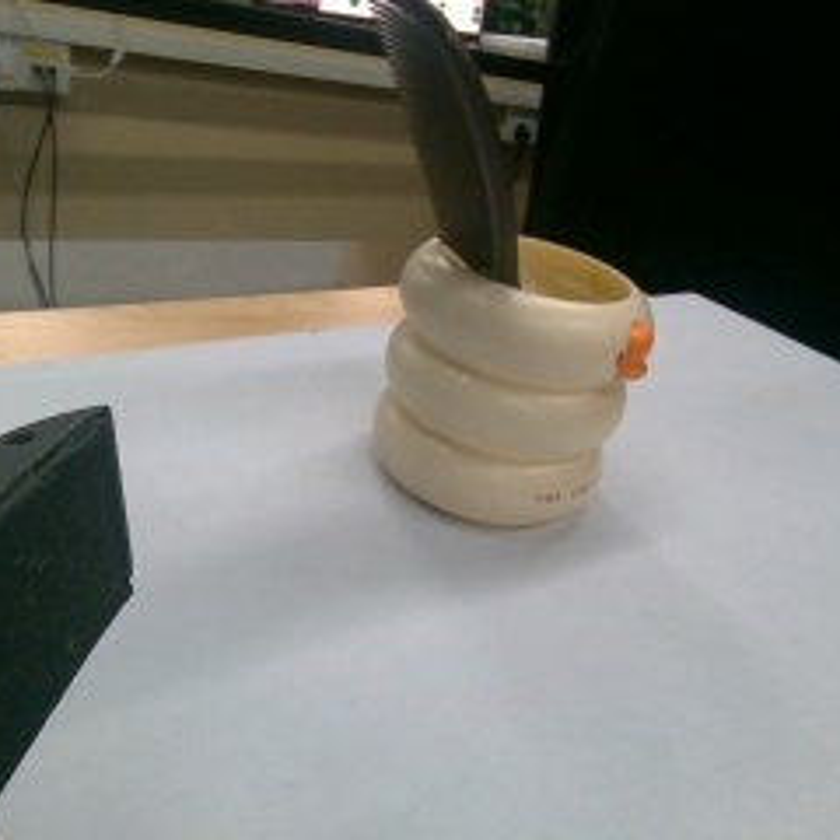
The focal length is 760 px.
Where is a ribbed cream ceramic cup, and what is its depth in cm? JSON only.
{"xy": [516, 362], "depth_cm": 27.5}
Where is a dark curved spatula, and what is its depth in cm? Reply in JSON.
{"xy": [439, 78], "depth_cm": 22.1}
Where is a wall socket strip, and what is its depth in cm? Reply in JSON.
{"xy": [1, 57], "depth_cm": 125.9}
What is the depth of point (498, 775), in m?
0.214
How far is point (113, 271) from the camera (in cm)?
158.4
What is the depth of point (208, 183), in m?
1.568
